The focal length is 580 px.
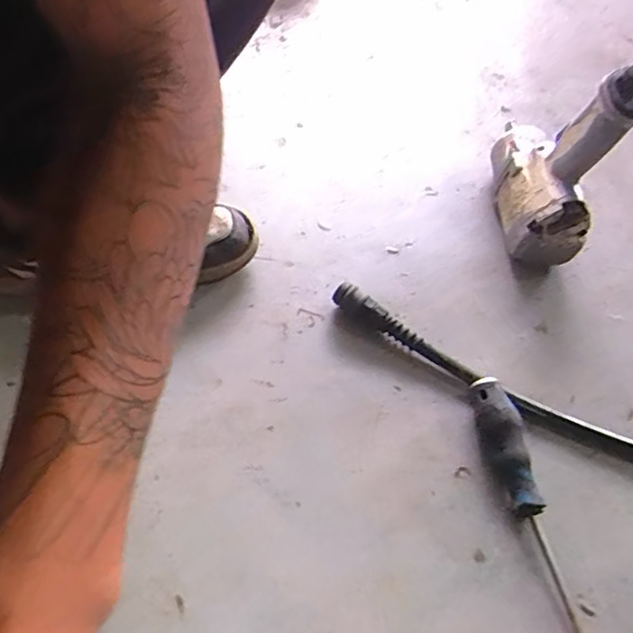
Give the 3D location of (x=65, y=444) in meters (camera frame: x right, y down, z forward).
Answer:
(-0.090, 0.046, 0.202)

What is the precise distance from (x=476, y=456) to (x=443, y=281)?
0.189 meters

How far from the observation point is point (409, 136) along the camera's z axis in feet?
2.458

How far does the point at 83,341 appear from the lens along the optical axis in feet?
0.708

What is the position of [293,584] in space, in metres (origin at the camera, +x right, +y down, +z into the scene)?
(-0.018, 0.194, 0.420)

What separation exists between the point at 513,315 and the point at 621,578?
0.242 m

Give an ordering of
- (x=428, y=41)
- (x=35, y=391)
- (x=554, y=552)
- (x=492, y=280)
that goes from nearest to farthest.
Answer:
(x=35, y=391) < (x=554, y=552) < (x=492, y=280) < (x=428, y=41)

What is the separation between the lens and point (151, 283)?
0.232 m

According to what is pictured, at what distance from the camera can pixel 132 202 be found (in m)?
0.227

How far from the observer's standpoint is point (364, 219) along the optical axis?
2.124 ft

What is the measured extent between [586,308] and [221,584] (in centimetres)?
44.8

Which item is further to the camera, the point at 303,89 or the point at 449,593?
the point at 303,89

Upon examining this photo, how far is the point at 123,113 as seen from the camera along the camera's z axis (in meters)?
0.224

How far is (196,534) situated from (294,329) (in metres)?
0.206

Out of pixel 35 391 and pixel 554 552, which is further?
pixel 554 552

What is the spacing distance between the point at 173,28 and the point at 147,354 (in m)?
0.132

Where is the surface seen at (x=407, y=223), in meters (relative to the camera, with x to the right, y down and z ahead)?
(0.099, -0.104, 0.653)

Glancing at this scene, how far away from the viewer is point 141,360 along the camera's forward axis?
0.228 m

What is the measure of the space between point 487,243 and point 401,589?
378 millimetres

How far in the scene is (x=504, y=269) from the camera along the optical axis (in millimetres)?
631

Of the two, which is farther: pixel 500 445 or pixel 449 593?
pixel 500 445

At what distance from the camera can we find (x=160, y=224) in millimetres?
232

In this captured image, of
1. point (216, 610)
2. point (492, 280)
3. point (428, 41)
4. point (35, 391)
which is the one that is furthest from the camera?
point (428, 41)
